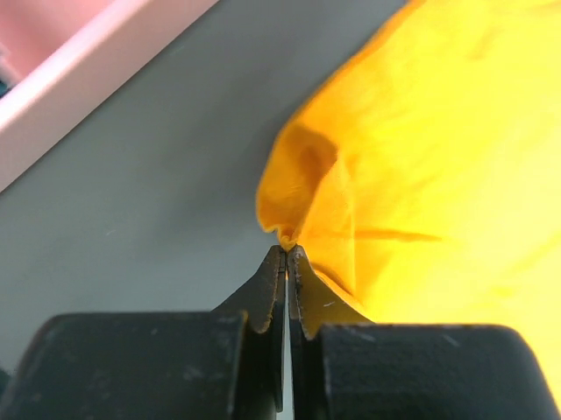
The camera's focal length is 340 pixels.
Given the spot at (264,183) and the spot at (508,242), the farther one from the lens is the spot at (508,242).
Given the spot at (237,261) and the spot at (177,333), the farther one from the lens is the spot at (237,261).
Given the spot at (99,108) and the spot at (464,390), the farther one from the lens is the spot at (99,108).
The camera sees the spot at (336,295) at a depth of 9cm.
